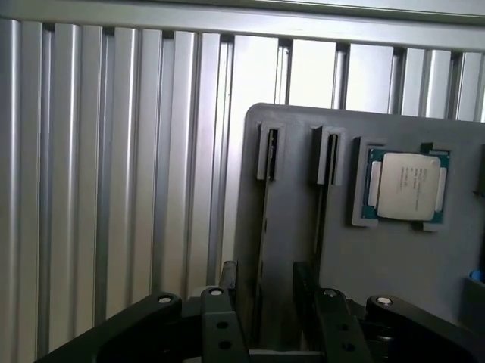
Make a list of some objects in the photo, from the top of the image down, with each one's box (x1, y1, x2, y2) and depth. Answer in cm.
- gray plastic tray: [235, 104, 485, 349]; 20.0 cm
- blue plastic part: [361, 148, 450, 224]; 19.1 cm
- CPU processor chip: [362, 149, 449, 223]; 18.7 cm
- blue plastic part: [469, 270, 485, 283]; 20.3 cm

